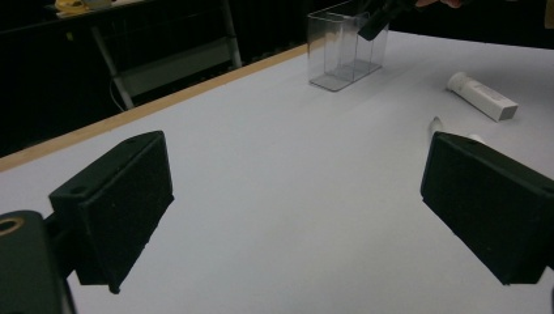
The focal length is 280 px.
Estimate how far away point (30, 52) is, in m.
1.395
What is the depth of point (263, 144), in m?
0.337
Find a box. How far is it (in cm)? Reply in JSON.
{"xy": [346, 45], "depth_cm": 39.7}
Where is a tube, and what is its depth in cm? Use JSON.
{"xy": [481, 96], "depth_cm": 32.9}
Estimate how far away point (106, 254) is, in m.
0.063
